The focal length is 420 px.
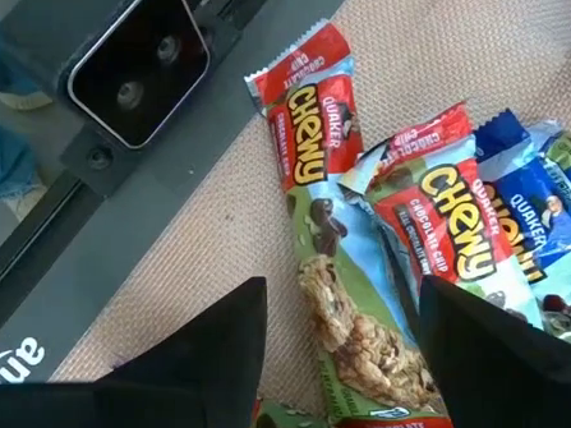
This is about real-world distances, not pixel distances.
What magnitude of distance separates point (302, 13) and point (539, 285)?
0.132 metres

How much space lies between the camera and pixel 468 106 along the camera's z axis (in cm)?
15.6

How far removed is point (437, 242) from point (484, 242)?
0.045 ft

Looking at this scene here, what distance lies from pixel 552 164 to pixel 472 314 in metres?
0.071

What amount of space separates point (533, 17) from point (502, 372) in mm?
157

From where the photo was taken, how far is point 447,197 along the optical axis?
0.379 ft

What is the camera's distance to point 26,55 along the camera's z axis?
0.103m

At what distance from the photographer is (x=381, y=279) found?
0.121 meters

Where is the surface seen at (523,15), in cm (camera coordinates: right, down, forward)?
(9.6, -8.0, 16.3)

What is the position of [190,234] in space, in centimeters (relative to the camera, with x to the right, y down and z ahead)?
(-3.3, 0.7, 14.9)

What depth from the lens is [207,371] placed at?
6.2cm

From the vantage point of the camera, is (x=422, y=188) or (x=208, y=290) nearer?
(x=422, y=188)

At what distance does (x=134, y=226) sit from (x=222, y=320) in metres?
0.083

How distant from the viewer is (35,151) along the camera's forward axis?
93.1 centimetres

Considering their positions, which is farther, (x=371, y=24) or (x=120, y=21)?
(x=371, y=24)

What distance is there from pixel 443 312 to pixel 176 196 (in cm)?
10.2

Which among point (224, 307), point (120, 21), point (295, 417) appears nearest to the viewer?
point (224, 307)

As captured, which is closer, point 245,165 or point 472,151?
point 472,151

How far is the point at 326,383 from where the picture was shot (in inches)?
4.86

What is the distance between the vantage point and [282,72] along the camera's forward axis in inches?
5.67

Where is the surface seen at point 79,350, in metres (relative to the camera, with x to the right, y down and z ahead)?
(-0.069, 0.046, 0.142)

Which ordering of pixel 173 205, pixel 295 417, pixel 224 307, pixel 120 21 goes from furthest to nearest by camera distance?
pixel 173 205
pixel 295 417
pixel 120 21
pixel 224 307

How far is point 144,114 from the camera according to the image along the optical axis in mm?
135
